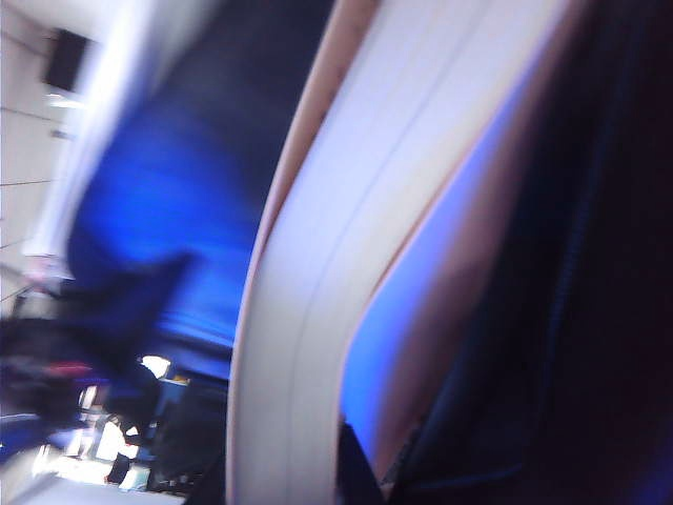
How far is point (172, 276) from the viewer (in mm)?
291

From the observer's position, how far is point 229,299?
29.8 centimetres

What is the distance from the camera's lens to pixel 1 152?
302.3 cm

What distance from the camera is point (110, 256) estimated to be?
280 millimetres

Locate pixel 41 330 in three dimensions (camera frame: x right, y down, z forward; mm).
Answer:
(-154, 41, 245)

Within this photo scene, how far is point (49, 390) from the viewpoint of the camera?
0.796ft

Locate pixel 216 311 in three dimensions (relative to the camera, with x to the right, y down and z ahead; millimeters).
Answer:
(-79, 38, 300)

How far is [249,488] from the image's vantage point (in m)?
0.08

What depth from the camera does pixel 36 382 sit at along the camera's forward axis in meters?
0.24

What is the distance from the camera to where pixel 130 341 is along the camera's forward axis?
27.8cm

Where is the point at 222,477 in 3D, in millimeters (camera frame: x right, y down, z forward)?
(-20, 38, 80)

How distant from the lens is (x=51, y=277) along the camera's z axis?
10.89 inches
